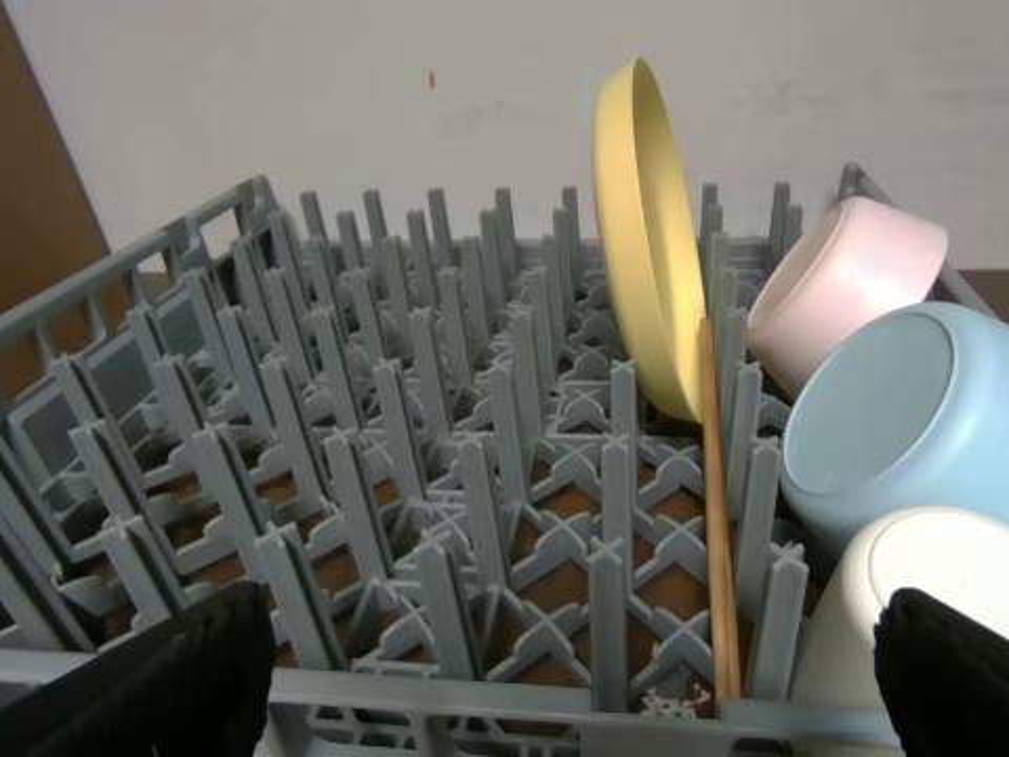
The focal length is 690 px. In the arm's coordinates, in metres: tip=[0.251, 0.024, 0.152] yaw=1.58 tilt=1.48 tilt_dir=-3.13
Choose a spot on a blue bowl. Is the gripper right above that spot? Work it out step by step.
Blue bowl: at (946, 413)
Going straight down, the gripper lands: below the picture
Error right in the picture ≈ 0.118 m
Error up in the picture ≈ 0.120 m
Picture right, in the arm's axes = (cos(yaw), sin(yaw)) = (cos(1.58), sin(1.58)) = (-0.009, 1.000)
Picture up, in the arm's axes = (-sin(yaw), cos(yaw)) = (-1.000, -0.009)
Move = error right × picture right + error up × picture up = 0.118 × (-0.009, 1.000) + 0.120 × (-1.000, -0.009) = (-0.121, 0.117) m
New position = tip + move = (0.251, 0.024) + (-0.121, 0.117) = (0.130, 0.141) m
Distance to move = √((-0.121)² + 0.117²) = 0.168 m
Lined up (within 0.02 m)? 0.168 ≥ 0.02, so no
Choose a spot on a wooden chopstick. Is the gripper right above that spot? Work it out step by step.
Wooden chopstick: at (713, 474)
Going straight down, the gripper lands: below the picture
Error right in the picture ≈ 0.055 m
Error up in the picture ≈ 0.173 m
Picture right, in the arm's axes = (cos(yaw), sin(yaw)) = (cos(1.58), sin(1.58)) = (-0.009, 1.000)
Picture up, in the arm's axes = (-sin(yaw), cos(yaw)) = (-1.000, -0.009)
Move = error right × picture right + error up × picture up = 0.055 × (-0.009, 1.000) + 0.173 × (-1.000, -0.009) = (-0.173, 0.053) m
New position = tip + move = (0.251, 0.024) + (-0.173, 0.053) = (0.078, 0.077) m
Distance to move = √((-0.173)² + 0.053²) = 0.181 m
Lined up (within 0.02 m)? 0.181 ≥ 0.02, so no
